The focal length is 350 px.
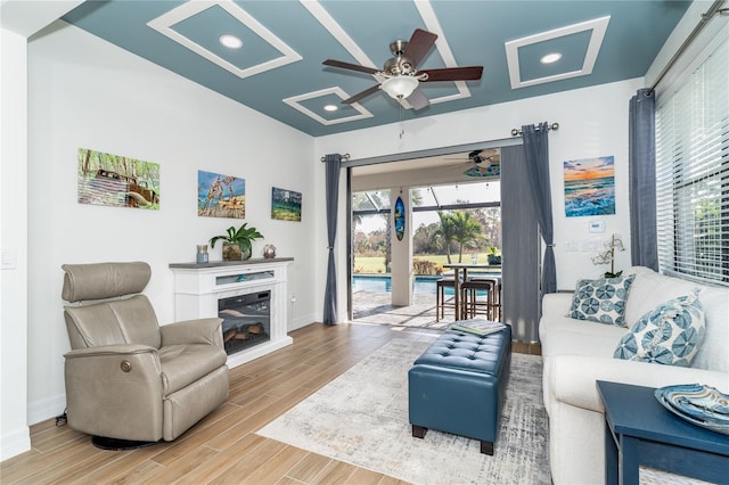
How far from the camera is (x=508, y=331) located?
2.95 m

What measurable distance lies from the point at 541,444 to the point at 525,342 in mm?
2393

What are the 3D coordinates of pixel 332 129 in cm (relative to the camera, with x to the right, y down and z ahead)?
(-51, -179, 548)

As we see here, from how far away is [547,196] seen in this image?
4.20 meters

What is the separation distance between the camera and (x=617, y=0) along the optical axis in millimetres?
2551

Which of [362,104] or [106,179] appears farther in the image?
[362,104]

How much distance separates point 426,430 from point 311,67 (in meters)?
3.38

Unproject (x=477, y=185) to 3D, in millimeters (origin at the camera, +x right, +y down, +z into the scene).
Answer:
(2855, -1449, 8758)

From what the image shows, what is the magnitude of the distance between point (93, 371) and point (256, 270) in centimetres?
200

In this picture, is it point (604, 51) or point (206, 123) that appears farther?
point (206, 123)

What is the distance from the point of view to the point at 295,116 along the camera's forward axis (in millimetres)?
4875

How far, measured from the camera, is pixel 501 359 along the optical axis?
2.37 metres

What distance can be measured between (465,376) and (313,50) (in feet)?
9.84

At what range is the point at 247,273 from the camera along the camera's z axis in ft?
13.0

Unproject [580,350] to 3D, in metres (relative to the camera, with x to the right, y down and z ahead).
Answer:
(1.45, 0.72, 2.33)

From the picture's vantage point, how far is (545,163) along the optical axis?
4.21m

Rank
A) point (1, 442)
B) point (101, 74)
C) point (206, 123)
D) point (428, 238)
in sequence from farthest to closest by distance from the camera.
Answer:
1. point (428, 238)
2. point (206, 123)
3. point (101, 74)
4. point (1, 442)

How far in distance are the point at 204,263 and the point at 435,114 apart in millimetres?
3563

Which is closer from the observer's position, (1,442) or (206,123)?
(1,442)

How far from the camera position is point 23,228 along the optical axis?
2.19m

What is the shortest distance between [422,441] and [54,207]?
3157mm

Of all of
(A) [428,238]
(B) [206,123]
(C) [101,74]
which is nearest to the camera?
(C) [101,74]

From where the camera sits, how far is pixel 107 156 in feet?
9.80
